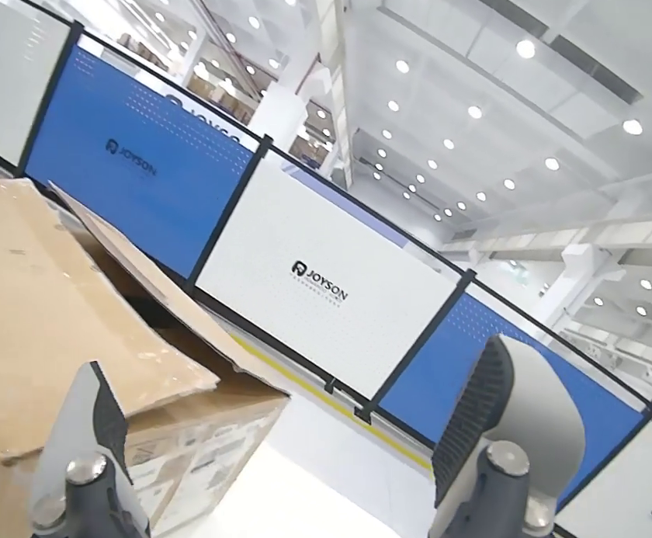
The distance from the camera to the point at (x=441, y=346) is 93 in.
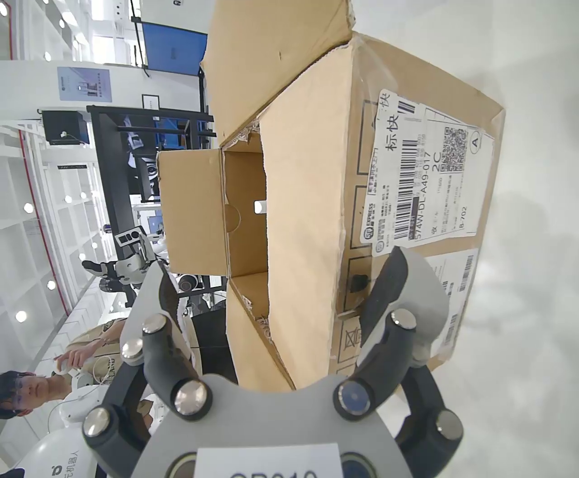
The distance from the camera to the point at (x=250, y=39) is 6 in.
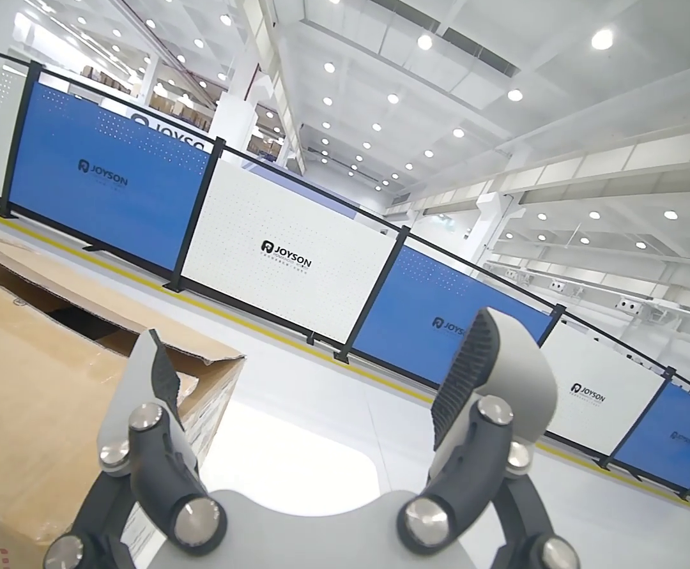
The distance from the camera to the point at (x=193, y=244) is 92 in.
